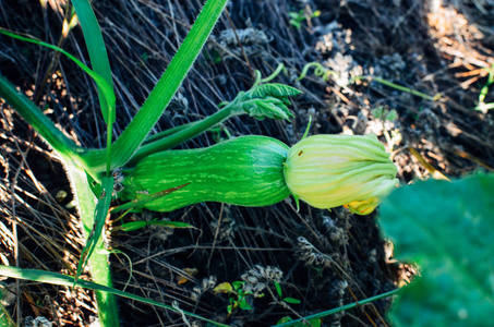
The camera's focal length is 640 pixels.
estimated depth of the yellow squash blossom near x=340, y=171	40 cm
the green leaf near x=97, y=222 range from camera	39 cm
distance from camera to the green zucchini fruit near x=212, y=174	44 cm
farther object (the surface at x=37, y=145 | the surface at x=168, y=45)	The surface at x=168, y=45
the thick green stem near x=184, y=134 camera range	45 cm
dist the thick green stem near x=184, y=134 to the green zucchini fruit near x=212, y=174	4 cm
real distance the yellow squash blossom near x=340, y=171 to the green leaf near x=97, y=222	15 cm
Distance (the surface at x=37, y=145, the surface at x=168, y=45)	15 cm
